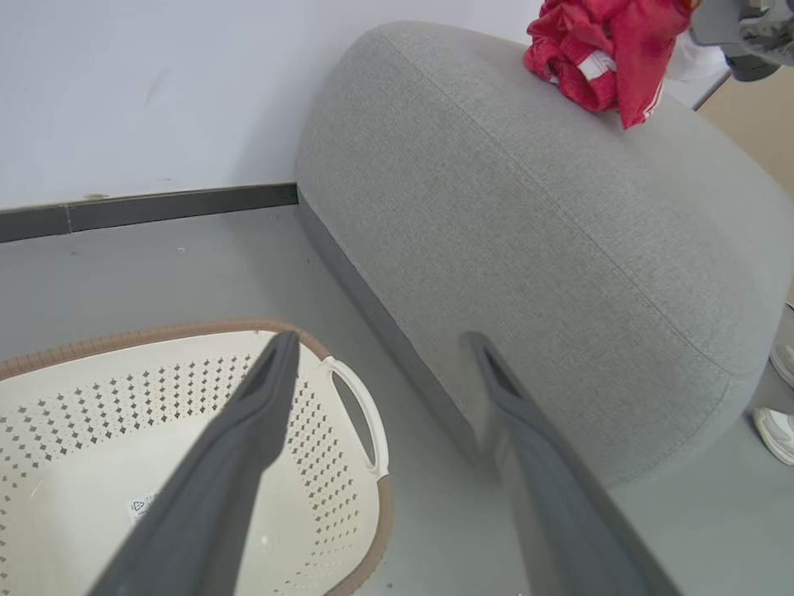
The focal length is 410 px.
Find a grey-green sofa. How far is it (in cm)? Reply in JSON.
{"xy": [544, 215], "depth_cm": 34.5}
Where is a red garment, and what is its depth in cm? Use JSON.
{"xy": [603, 50], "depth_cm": 37.8}
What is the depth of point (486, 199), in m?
0.368
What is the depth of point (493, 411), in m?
0.084
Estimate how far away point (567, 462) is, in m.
0.069
